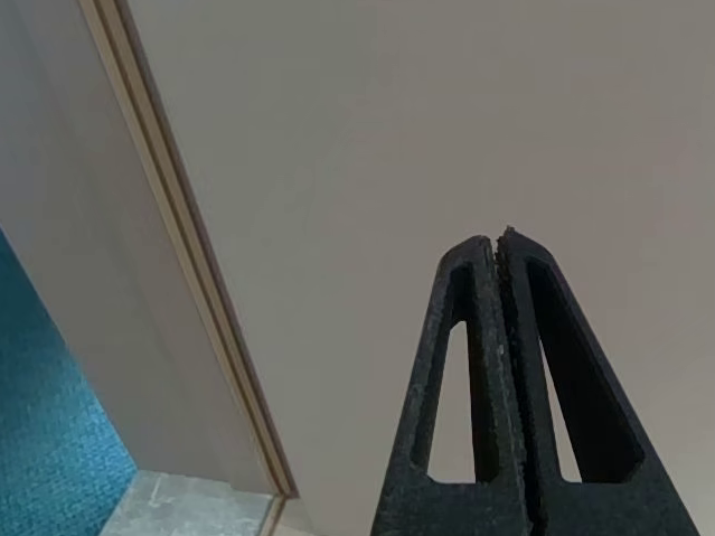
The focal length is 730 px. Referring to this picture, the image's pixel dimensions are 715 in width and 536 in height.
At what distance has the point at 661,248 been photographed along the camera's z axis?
0.51m

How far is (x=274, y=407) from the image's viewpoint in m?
0.84

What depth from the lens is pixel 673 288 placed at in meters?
0.52

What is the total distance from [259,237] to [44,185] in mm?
266

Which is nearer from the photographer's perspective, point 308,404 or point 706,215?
point 706,215

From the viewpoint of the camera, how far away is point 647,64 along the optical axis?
434 mm

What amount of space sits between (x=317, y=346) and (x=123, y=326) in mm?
283

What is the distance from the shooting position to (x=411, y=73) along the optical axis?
508mm

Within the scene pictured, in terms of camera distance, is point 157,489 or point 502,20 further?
point 157,489

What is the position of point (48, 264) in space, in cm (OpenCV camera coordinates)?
(-34.9, -0.4, 87.5)

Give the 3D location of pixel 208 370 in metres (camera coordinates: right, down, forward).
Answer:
(-0.171, 0.121, 0.879)

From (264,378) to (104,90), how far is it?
334 millimetres

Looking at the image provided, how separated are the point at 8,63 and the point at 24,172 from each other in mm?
130

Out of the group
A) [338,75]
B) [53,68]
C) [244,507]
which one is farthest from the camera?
[244,507]

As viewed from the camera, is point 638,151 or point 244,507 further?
point 244,507

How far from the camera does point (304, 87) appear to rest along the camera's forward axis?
1.812 feet

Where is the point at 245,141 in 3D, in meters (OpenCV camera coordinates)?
(-0.088, -0.103, 0.610)

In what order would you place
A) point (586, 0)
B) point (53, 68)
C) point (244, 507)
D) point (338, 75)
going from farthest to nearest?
point (244, 507)
point (53, 68)
point (338, 75)
point (586, 0)

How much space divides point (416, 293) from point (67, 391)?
2.926ft

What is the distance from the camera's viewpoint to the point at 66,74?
2.203 ft

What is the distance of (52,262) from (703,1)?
0.73 m

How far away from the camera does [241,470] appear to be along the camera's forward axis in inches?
39.99

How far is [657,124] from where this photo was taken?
45.4 centimetres
